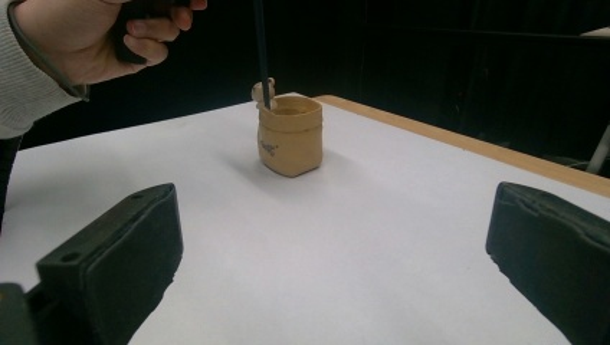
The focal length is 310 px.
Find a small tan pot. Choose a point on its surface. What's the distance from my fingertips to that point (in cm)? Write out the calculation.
Where the fingertips would meet: at (329, 190), depth ~ 11.2 cm
Small tan pot: at (289, 135), depth ~ 34.7 cm
Ahead = object depth - fingertip depth = 34.7 - 11.2 = 23.5 cm
Right of the fingertips ~ -2.5 cm
Down from the fingertips ~ -4.7 cm
Distance = sqrt(ahead**2 + right**2 + down**2) = sqrt(23.5**2 + (-2.5)**2 + (-4.7)**2) = 24.1 cm
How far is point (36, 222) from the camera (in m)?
0.300
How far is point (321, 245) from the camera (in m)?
0.269
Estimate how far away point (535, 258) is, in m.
0.071
